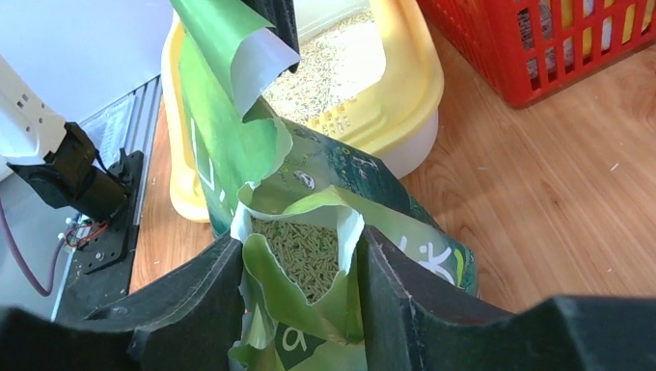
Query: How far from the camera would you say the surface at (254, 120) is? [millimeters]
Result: 171 mm
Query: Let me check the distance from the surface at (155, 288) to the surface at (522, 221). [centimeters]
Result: 29.9 cm
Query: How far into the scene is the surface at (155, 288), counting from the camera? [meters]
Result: 0.087 m
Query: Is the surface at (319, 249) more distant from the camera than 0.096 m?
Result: yes
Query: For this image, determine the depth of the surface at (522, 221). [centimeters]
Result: 32.3 cm
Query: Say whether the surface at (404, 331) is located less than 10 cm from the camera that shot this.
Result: yes
